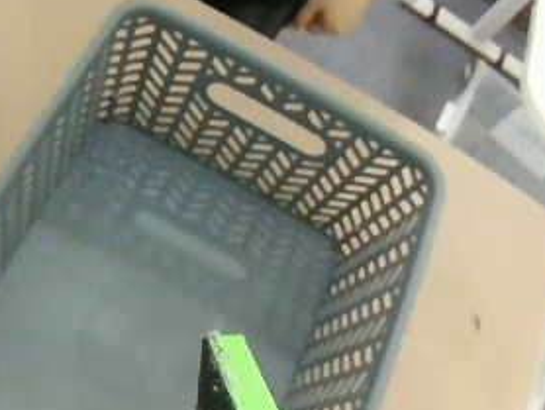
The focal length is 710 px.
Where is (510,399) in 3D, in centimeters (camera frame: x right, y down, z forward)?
(19.6, 15.4, 53.6)

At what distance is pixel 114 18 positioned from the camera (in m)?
0.382

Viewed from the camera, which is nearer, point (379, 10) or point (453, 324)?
point (453, 324)

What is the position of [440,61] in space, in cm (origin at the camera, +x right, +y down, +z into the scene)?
(43.1, -35.4, 173.4)

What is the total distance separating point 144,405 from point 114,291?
77 mm

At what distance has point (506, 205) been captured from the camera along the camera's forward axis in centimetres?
60.6

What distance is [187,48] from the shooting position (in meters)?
0.418

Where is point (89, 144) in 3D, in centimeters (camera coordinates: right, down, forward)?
(-12.8, -4.3, 48.4)

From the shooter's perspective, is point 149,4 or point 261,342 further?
point 261,342

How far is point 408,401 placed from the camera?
0.505 meters

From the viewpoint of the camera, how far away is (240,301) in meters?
0.484

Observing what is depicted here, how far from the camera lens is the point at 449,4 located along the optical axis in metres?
1.826

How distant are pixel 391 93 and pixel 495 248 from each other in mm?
1093

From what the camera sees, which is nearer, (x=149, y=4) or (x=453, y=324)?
(x=149, y=4)

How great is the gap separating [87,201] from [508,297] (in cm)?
35.0

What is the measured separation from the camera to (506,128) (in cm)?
163.9

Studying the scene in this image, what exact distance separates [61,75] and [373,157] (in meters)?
0.237

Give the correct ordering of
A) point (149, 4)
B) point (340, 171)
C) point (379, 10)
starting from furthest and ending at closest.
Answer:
point (379, 10) → point (340, 171) → point (149, 4)

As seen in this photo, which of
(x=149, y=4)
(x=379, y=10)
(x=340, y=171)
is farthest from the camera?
(x=379, y=10)

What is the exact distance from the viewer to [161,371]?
1.461 feet

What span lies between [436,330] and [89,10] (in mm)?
370

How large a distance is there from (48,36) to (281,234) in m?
0.233

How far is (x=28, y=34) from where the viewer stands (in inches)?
19.96
